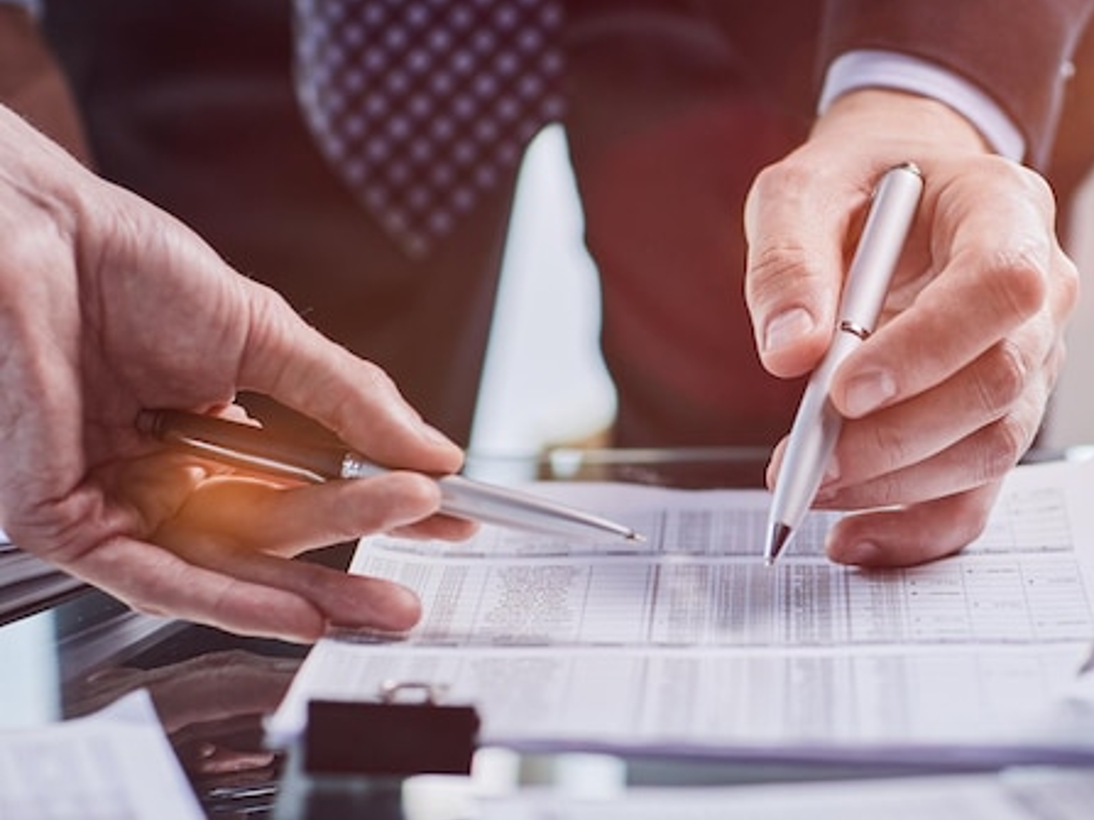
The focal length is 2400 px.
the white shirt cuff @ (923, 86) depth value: 778 millimeters
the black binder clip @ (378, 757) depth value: 577 millimeters
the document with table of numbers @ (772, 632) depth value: 634 millimeters
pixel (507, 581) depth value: 672 millimeters
